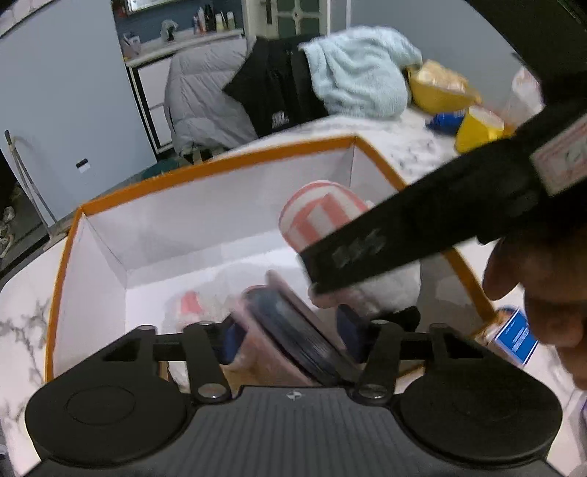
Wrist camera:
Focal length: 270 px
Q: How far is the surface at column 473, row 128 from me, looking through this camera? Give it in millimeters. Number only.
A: 386
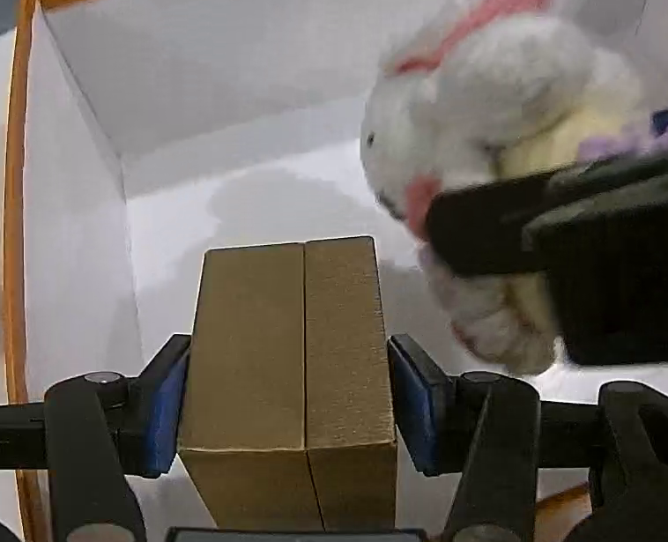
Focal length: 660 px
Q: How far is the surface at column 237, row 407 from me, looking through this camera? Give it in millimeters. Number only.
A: 124
